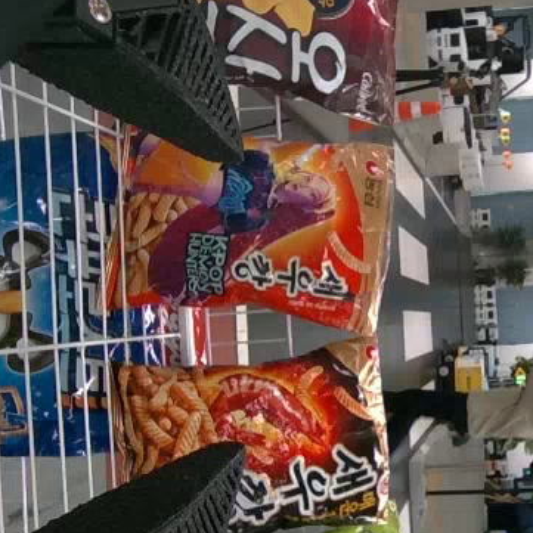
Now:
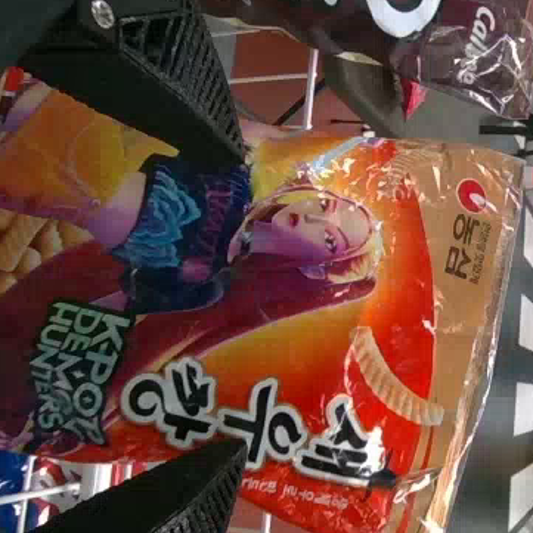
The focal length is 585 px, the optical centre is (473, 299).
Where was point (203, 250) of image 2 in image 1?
[255, 203]
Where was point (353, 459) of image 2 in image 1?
[335, 288]
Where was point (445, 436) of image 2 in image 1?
[372, 278]
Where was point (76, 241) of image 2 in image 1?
[193, 205]
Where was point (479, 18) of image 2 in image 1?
[364, 78]
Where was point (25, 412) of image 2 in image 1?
[182, 284]
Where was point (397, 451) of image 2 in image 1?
[353, 284]
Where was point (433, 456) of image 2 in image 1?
[368, 287]
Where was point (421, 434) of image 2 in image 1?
[362, 277]
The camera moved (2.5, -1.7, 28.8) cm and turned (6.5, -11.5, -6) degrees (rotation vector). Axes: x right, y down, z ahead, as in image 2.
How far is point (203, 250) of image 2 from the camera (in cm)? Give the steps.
Match in image 1: (255, 203)
Lens distortion: small
Without the rotation = (255, 203) rotated by (-6.5, 11.5, 6) degrees = (390, 258)
Shift in x = 390 - 203 = 187 px
Pixels from centre = 390 - 473 = -83 px
Depth = (focal length * move right - pixels from centre * move ahead) / shift = (585 * 2.5 - (-83) * 28.8) / 187 = (1462.5 - (-2390.4)) / 187 = 3852.9 / 187 = 20.6 cm
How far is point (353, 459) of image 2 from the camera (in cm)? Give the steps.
Match in image 1: (335, 288)
Lens distortion: small
Without the rotation = (335, 288) rotated by (-6.5, 11.5, 6) degrees = (453, 346)
Shift in y = 346 - 459 = -113 px
Pixels from centre = 346 - 299 = 47 px
Depth = (focal length * move down - pixels from centre * move ahead) / shift = (585 * (-1.7) - 47 * 28.8) / (-113) = (-994.5 - 1353.6) / (-113) = -2348.1 / (-113) = 20.8 cm
